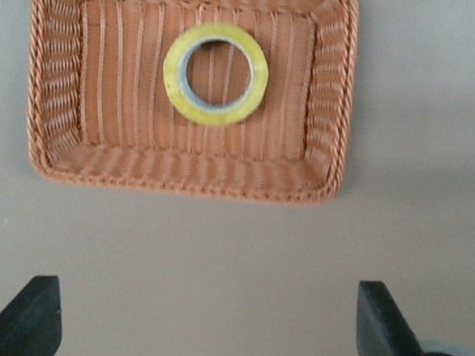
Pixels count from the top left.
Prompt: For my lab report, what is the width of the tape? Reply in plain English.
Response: Somewhere near 113 mm.

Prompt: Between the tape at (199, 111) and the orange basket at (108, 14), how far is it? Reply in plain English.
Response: That's roughly 160 mm.

